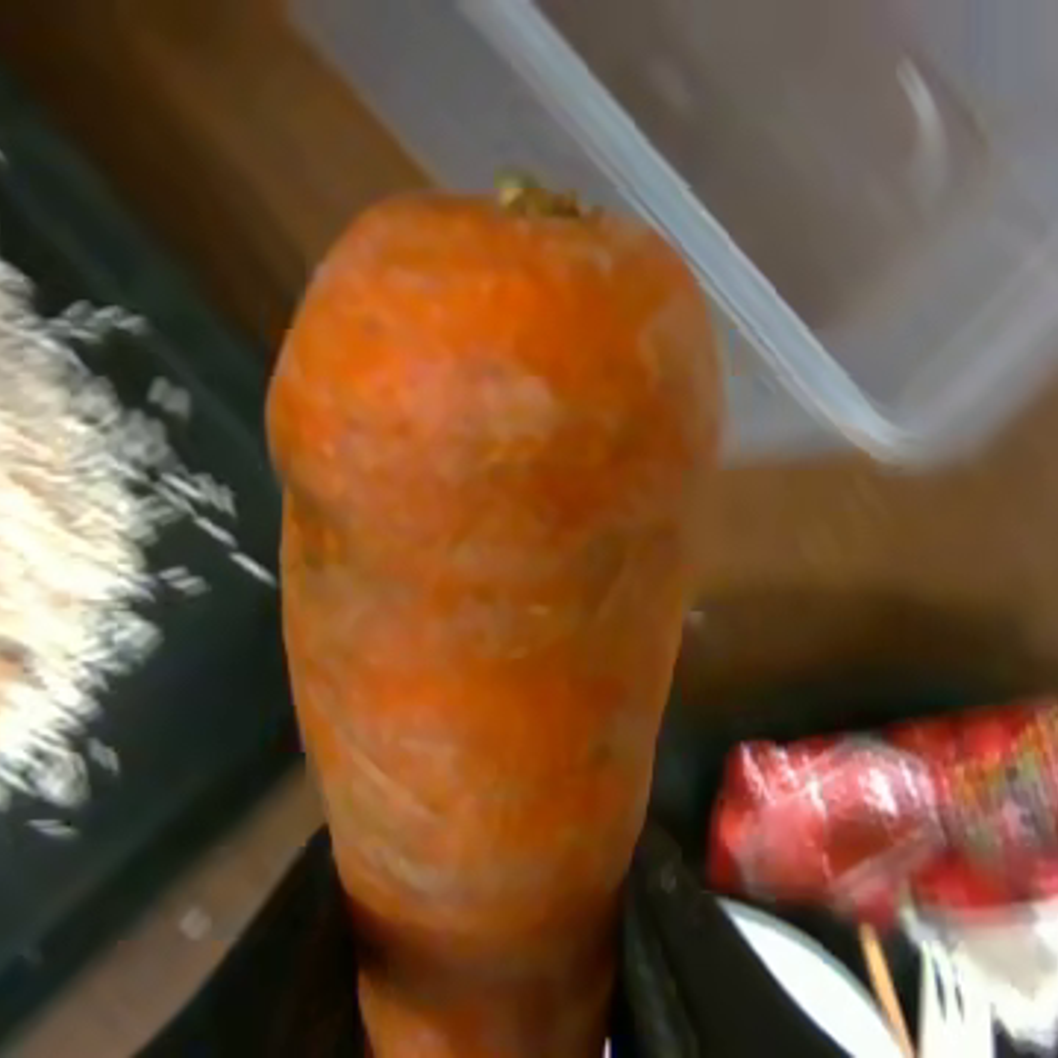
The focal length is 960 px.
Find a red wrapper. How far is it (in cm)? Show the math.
Position in the image: (980, 809)
Edges: (914, 724), (944, 913)
Size in pixels = √((944 - 914)² + (913 - 724)²) = 191 px
Actual size ≈ 5.4 cm
Depth = focal length × actual size / size in pixels = 960 × 5.4 / 191 = 27.1 cm
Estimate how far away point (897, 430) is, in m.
0.187
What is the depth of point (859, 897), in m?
0.273
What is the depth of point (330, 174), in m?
0.261
